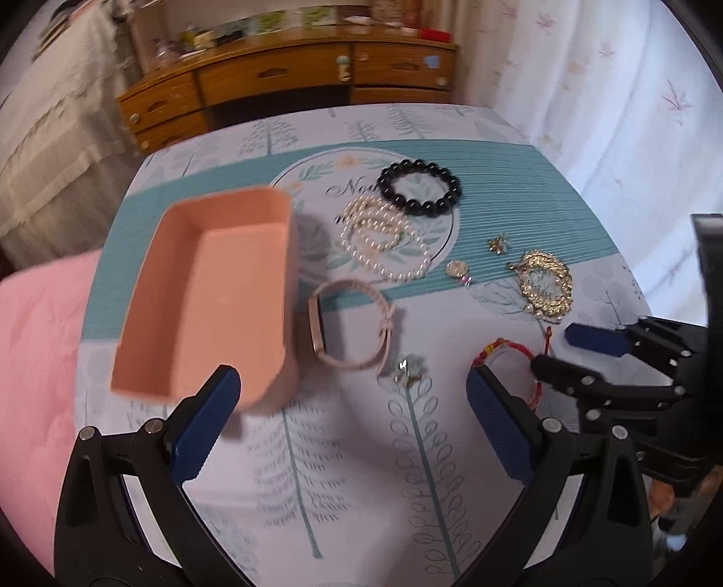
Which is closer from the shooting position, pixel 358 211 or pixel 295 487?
pixel 295 487

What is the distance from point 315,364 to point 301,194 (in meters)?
0.177

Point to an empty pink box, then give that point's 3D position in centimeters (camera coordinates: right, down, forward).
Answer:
[212, 294], at (-12.2, 0.9, 21.6)

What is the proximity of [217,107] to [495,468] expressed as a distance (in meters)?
1.073

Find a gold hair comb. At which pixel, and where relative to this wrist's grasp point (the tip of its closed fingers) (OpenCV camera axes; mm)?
(545,284), offset (182, -34, 90)

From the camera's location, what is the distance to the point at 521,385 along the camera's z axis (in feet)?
0.571

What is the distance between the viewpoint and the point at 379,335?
0.196 meters

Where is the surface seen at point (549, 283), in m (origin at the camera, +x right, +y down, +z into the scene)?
(0.189, 0.000, 0.222)

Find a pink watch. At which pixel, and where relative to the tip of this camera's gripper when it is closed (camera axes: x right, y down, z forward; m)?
(348, 325), offset (-0.005, -0.004, 0.073)

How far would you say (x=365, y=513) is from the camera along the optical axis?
0.439ft

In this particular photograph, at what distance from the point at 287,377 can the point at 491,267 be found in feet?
0.637

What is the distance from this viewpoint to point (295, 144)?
13.14 inches

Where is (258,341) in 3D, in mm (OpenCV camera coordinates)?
(-72, 43, 195)

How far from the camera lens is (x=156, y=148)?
0.764 m

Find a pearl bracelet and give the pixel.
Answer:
[384, 239]

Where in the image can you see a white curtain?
[609,90]

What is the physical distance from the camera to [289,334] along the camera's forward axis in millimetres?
164

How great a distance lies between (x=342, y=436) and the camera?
0.163 m

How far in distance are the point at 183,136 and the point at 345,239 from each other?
0.947 metres

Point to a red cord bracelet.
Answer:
[505, 356]

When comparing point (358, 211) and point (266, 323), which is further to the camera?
point (358, 211)

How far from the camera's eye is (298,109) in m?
0.783

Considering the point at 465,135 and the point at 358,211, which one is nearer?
the point at 358,211
